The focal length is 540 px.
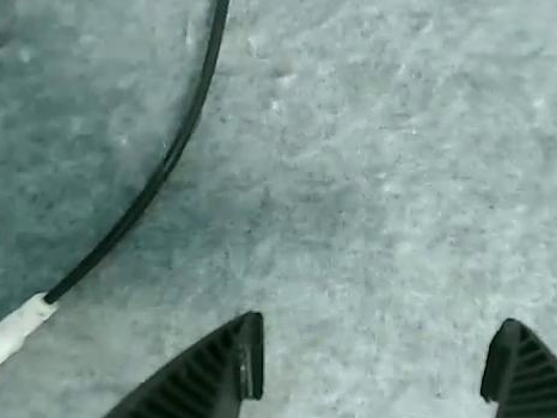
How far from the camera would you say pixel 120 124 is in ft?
0.58

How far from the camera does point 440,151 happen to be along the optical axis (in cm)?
17.2

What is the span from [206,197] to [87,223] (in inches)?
1.54

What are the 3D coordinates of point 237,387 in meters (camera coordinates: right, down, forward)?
(-0.009, 0.037, 0.112)

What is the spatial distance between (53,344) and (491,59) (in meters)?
0.17

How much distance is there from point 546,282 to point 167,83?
139mm

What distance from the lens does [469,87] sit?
172mm

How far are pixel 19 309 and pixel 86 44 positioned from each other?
86mm

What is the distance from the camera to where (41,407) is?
0.596 ft

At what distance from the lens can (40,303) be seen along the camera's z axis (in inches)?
6.90

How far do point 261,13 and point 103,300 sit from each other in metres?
0.11

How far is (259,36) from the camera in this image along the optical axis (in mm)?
176

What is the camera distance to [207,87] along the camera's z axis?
0.576 feet

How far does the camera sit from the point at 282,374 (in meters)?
0.18

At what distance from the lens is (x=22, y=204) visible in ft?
0.59

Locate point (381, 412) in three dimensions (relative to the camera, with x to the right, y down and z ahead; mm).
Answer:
(34, 68, 175)

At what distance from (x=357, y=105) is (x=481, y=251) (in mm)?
62

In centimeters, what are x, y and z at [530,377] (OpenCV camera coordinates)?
(4.7, 3.2, 9.8)
